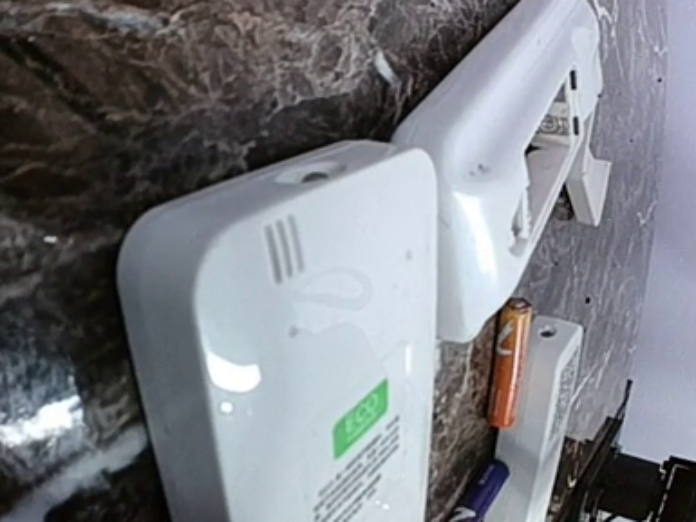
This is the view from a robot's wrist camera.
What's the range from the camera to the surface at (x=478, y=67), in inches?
4.9 in
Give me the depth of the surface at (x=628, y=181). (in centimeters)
41.9 cm
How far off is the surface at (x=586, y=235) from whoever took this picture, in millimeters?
302 mm
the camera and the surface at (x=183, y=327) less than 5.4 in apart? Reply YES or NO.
YES
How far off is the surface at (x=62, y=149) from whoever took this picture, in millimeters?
62 mm
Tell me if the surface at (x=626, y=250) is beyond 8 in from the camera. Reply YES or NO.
YES
